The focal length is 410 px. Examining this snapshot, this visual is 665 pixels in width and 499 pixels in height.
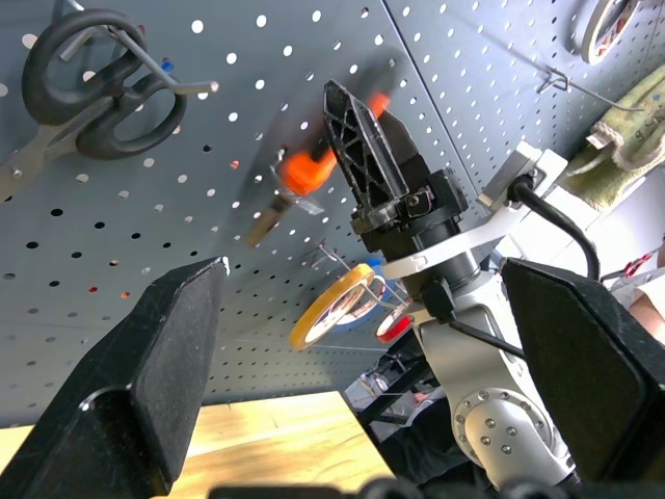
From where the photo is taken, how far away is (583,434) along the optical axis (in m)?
0.074

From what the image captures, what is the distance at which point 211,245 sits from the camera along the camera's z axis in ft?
0.965

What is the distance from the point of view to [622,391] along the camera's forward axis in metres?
0.065

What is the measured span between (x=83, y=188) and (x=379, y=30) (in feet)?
0.647

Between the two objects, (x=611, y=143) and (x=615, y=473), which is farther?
(x=611, y=143)

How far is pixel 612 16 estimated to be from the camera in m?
0.412

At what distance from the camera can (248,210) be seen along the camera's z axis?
0.961 feet

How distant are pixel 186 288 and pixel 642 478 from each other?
0.273ft

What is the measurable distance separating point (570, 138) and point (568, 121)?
6.9cm

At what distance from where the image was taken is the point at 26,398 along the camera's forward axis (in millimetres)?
290

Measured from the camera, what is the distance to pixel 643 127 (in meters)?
0.657

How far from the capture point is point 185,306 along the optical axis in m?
0.079

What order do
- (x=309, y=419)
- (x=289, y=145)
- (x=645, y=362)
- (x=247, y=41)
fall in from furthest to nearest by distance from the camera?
(x=309, y=419)
(x=289, y=145)
(x=247, y=41)
(x=645, y=362)

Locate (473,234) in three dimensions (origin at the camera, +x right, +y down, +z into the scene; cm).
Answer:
(8.0, -0.9, 23.1)

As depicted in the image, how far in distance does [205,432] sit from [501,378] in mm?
315

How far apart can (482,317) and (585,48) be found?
14.23 inches

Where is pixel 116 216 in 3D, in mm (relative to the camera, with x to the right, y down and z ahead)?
(-123, -19, 233)

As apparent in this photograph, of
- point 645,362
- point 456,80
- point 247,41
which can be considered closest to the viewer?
point 645,362

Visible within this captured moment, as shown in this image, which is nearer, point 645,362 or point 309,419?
point 645,362

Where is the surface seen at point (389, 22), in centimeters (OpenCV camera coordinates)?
(3.6, -14.5, 25.6)

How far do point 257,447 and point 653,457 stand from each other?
45.7 centimetres

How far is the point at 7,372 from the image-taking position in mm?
265

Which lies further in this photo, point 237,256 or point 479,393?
point 237,256
